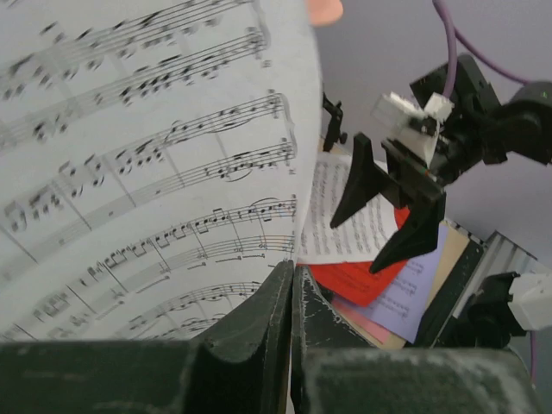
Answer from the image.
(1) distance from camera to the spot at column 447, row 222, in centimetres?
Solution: About 77.4 cm.
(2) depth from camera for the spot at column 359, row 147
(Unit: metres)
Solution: Approximately 0.410 m.
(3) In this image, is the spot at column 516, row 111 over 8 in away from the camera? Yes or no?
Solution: yes
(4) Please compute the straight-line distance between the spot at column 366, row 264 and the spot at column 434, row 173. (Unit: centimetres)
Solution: My estimate is 32.5 cm.
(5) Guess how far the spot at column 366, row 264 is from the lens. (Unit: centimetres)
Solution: Roughly 65.2 cm.
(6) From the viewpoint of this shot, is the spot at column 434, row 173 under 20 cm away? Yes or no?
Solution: no
